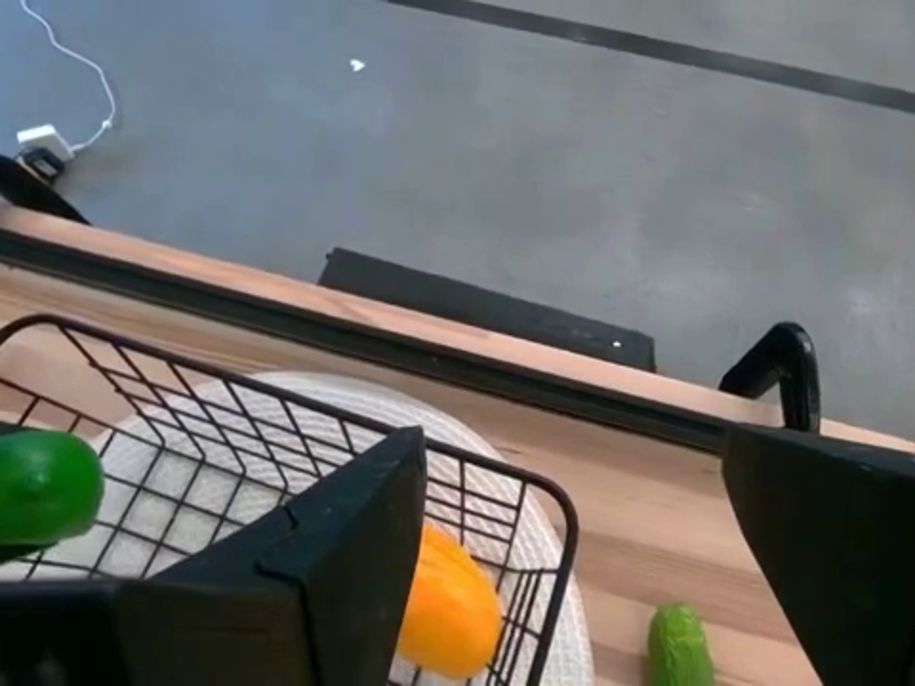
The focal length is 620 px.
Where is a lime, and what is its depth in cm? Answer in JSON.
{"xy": [25, 484], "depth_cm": 23.0}
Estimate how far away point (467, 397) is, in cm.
40.7
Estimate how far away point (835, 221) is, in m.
1.476
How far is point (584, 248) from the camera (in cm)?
142.4
